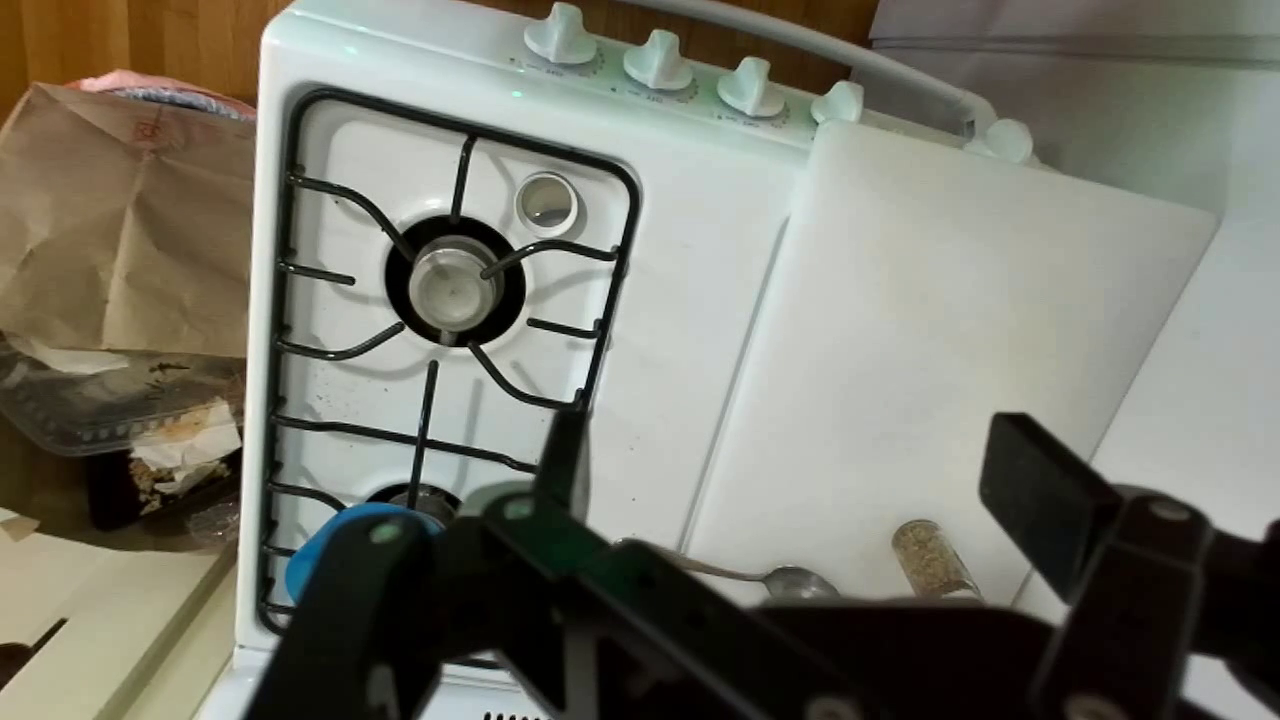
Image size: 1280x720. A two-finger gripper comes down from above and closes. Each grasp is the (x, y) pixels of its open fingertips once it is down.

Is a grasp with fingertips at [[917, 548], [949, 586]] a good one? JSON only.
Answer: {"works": true}

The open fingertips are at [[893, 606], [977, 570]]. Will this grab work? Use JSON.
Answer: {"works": false, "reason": "slips"}

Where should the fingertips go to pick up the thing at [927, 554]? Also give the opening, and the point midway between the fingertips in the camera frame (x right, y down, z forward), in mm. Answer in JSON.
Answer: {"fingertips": [[898, 578], [976, 554]], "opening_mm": 59, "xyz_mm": [219, 152, 549]}

